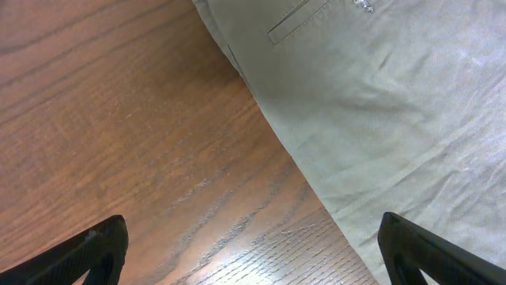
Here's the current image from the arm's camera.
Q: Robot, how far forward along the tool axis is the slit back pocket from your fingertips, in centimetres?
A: 13.8
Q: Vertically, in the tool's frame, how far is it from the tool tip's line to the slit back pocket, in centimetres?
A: 7.8 up
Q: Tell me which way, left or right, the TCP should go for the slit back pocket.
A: right
